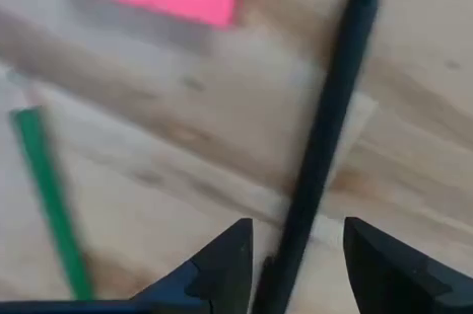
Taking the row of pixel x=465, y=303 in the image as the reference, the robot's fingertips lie above it.
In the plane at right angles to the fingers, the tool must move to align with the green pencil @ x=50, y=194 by 3.7 inches to the left and 0.3 inches up.
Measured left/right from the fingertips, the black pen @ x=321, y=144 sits 0.2 inches to the right.
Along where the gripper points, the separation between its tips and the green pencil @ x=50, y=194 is 0.6 inches.
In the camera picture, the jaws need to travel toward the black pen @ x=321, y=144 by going up.
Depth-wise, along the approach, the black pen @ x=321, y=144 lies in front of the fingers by 0.4 inches.
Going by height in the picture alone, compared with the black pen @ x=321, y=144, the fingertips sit lower.
